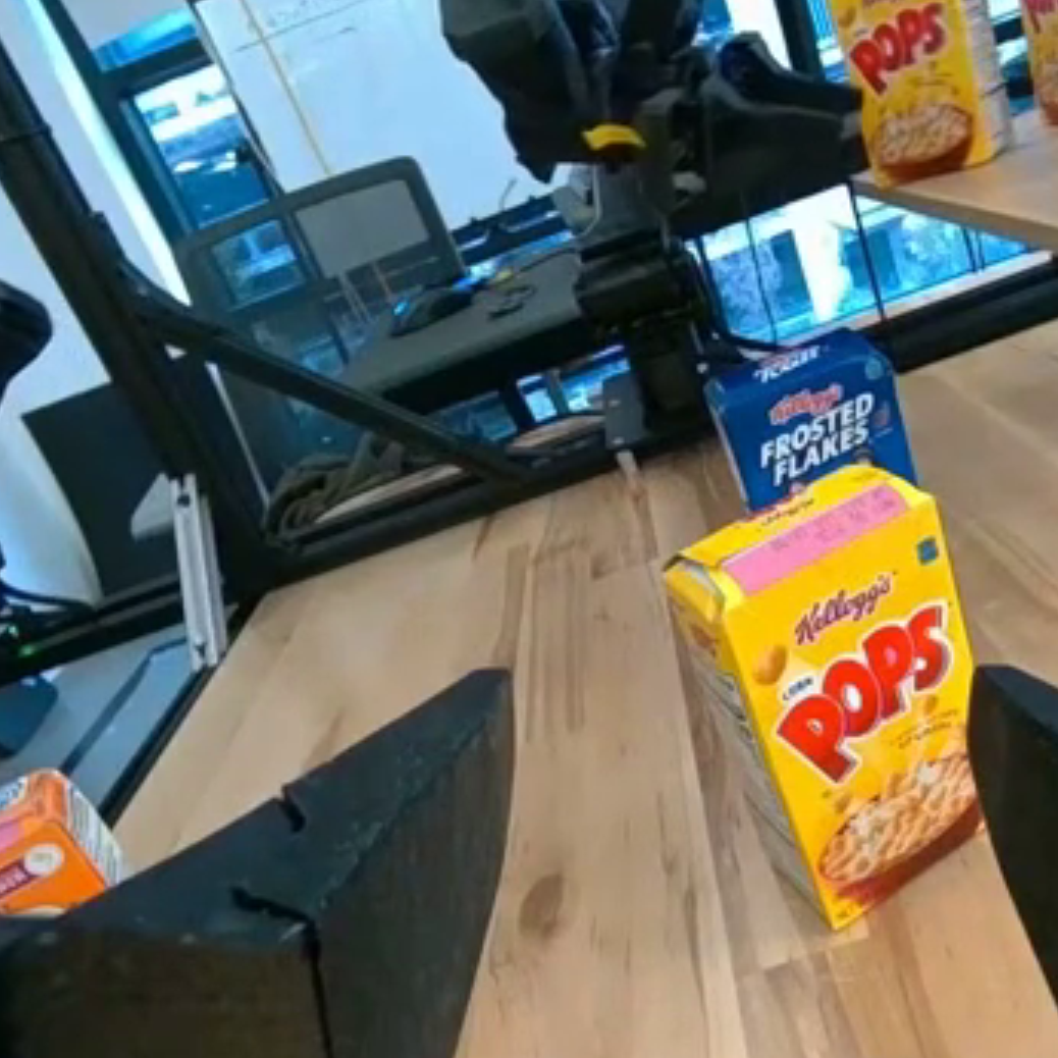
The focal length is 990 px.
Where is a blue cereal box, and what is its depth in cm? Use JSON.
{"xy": [802, 408], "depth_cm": 41.7}
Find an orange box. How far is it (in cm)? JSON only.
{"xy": [19, 857], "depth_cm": 27.8}
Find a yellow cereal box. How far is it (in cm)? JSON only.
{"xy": [814, 610], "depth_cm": 27.2}
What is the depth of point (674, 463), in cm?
73.8
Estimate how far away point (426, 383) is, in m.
1.114
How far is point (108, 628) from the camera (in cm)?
79.8
